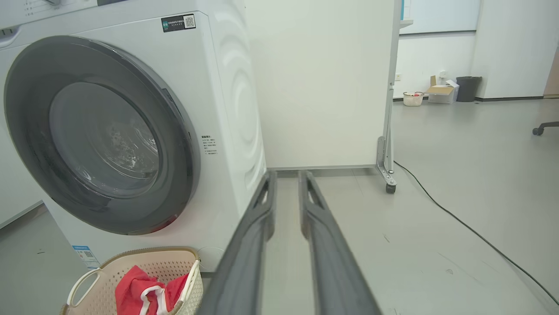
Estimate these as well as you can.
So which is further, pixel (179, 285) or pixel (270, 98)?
Pixel (270, 98).
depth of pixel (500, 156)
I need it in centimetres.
120.1 centimetres.
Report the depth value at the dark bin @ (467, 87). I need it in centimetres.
271.7 centimetres.
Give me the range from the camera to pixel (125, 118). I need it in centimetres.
49.5 centimetres.
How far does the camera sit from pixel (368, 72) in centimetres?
93.6 centimetres.
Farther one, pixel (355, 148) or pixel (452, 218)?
Pixel (355, 148).
